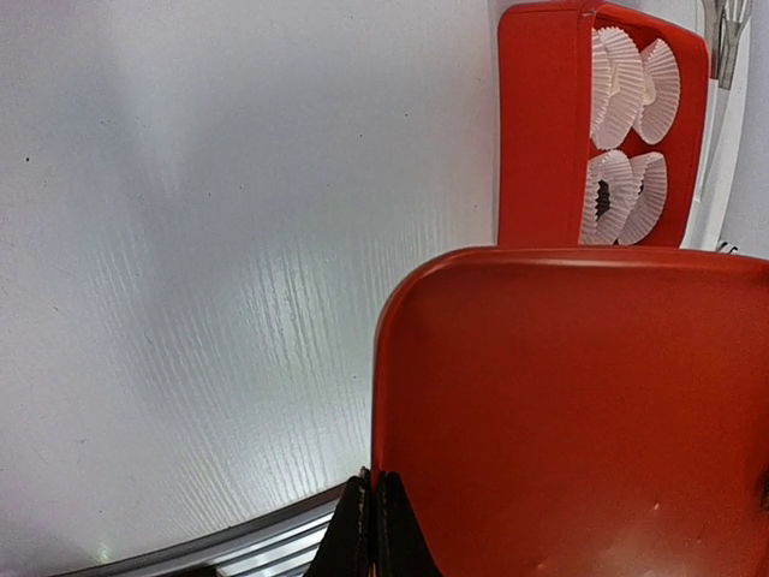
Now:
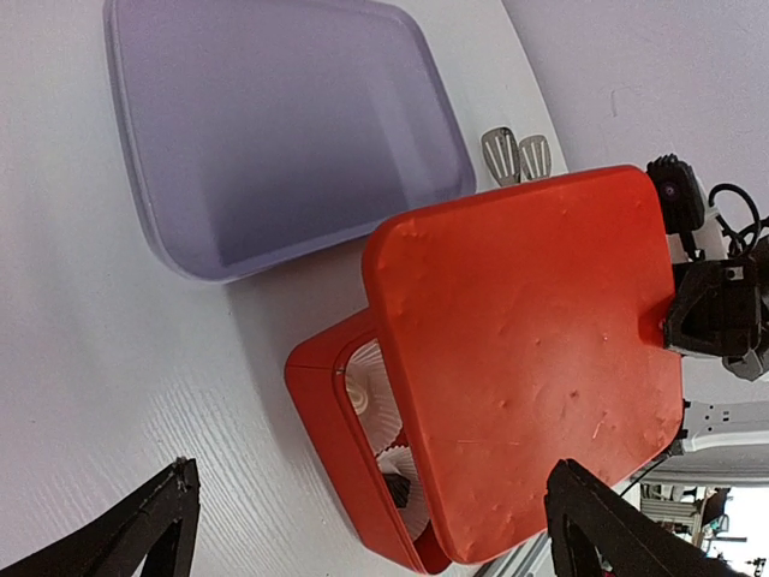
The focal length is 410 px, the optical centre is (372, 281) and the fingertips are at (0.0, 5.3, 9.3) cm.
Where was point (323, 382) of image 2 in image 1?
[563, 23]
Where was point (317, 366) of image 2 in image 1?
[558, 8]
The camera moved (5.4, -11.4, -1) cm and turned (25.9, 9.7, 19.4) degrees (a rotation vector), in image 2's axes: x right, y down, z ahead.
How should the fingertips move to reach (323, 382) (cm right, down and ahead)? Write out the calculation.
Same point in image 1: (563, 23)
Lens distortion: too large to triangulate
Estimated depth ≈ 21.3 cm
Right of the camera ≈ -2.6 cm
Down from the camera ≈ 5.4 cm
Offset = (right, down, depth) - fingertips = (-2.6, 5.4, 21.3) - (0.0, 5.3, 9.3) = (-2.6, 0.1, 12.0) cm
Would closing now pinch that exact spot? no
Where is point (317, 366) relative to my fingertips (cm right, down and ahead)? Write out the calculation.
Same point in image 1: (558, 8)
Lens distortion: too large to triangulate
Estimated depth ≈ 22.1 cm
Right of the camera = (x - centre x) * depth / focal length = (317 - 372) * 22.1 / 410 = -3.0 cm
Down from the camera = (y - centre y) * depth / focal length = (366 - 281) * 22.1 / 410 = 4.6 cm
Offset = (right, down, depth) - fingertips = (-3.0, 4.6, 22.1) - (0.0, 5.3, 9.3) = (-3.0, -0.7, 12.8) cm
Would closing now pinch that exact spot? no
